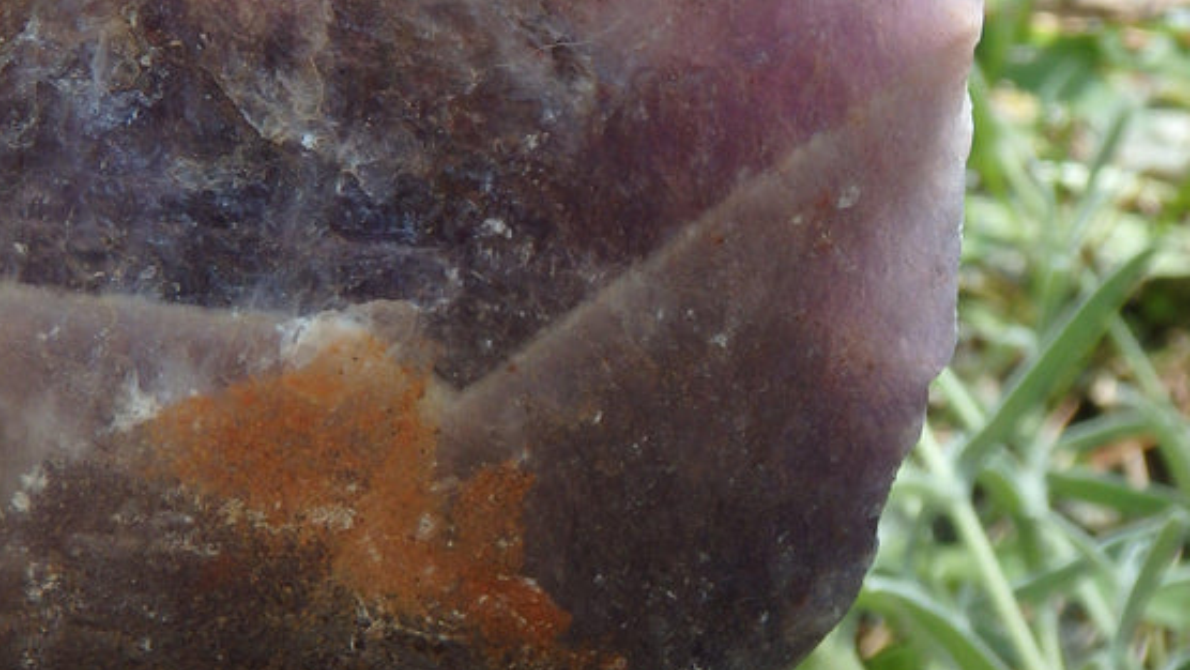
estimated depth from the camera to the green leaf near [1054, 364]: 14 in
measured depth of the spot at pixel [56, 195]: 12 in
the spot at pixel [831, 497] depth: 12 in
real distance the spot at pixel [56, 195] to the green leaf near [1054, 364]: 5 in
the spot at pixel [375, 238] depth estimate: 12 in
